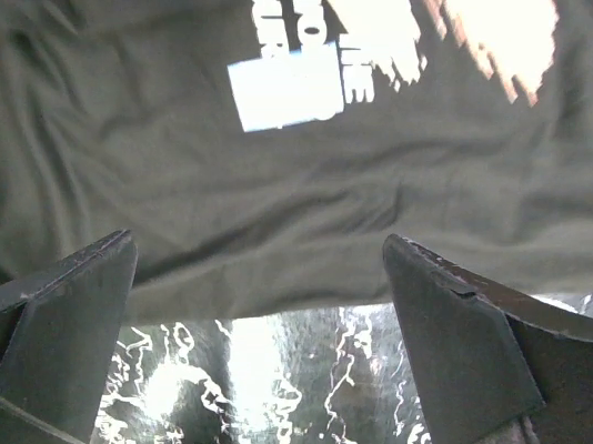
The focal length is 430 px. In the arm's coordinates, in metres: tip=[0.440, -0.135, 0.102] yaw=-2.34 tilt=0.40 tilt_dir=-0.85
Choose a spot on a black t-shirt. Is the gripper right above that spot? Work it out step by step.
Black t-shirt: pixel (191, 94)
Where the gripper would land: (257, 153)
Gap right in the picture ≈ -0.031 m
Gap up in the picture ≈ 0.031 m
Picture right, in the arm's axes = (cos(yaw), sin(yaw)) = (cos(-2.34), sin(-2.34)) = (-0.696, -0.718)
Picture up, in the arm's axes = (-sin(yaw), cos(yaw)) = (0.718, -0.696)
Move = gap right × picture right + gap up × picture up = -0.031 × (-0.696, -0.718) + 0.031 × (0.718, -0.696) = (0.044, 0.001) m
New position = tip + move = (0.440, -0.135) + (0.044, 0.001) = (0.484, -0.134) m
Distance to move = √(0.044² + 0.001²) = 0.044 m
Lined up (within 0.02 m)? 0.044 ≥ 0.02, so no
